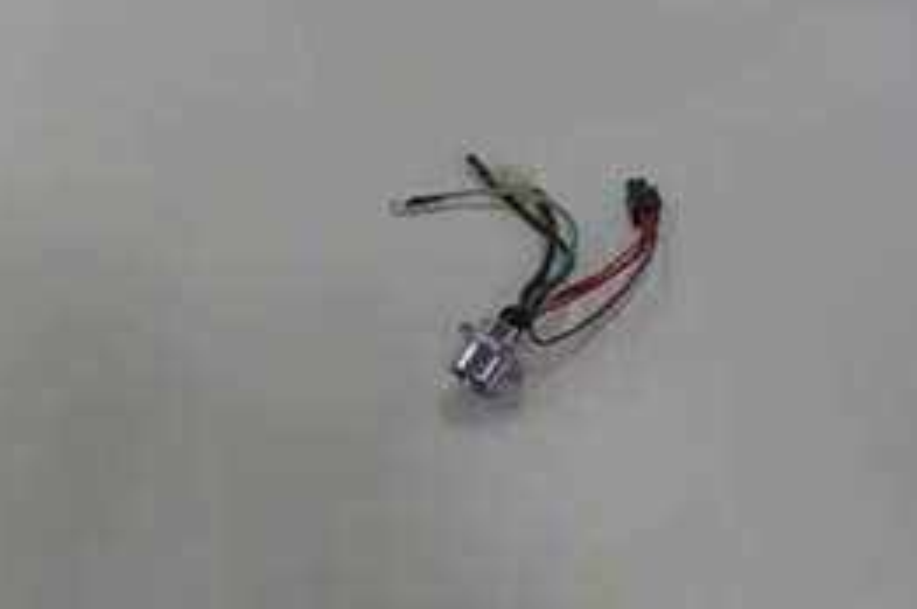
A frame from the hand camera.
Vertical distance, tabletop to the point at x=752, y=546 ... 0 mm
